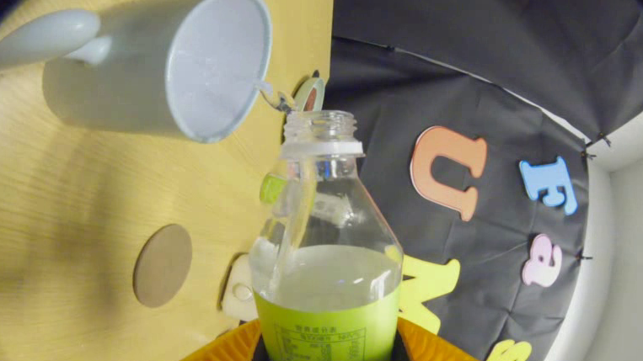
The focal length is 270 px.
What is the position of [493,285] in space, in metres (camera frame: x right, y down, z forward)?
(0.625, 0.420, 0.767)

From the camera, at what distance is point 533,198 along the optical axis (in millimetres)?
850

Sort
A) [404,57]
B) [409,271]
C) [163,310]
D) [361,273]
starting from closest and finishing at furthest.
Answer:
[361,273]
[163,310]
[409,271]
[404,57]

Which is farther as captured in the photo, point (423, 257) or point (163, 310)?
point (423, 257)

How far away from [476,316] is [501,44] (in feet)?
3.88

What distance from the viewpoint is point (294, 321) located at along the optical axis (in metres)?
0.09

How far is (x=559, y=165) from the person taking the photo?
888mm

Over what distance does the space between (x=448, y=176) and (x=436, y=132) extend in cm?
18.1

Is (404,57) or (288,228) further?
(404,57)

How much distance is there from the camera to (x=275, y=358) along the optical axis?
0.10 meters

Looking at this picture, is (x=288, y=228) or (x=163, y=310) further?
(x=163, y=310)

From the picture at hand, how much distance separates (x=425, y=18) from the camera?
0.76m

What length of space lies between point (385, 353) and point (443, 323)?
87.9 centimetres

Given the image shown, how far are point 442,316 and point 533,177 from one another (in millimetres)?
739

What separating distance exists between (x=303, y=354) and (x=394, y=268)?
0.177 ft

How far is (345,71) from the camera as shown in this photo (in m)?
0.93

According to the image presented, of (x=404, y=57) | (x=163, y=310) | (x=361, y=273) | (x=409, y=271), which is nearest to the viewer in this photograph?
(x=361, y=273)

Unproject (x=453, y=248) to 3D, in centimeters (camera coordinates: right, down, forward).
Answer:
(44.0, 25.1, 80.0)

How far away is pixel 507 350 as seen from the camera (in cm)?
68.2

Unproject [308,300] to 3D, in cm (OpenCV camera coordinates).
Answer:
(-0.5, 4.7, 8.5)

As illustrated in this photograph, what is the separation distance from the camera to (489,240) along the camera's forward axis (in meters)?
0.81

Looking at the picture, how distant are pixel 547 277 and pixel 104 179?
1.37 meters

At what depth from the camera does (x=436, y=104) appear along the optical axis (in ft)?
2.94
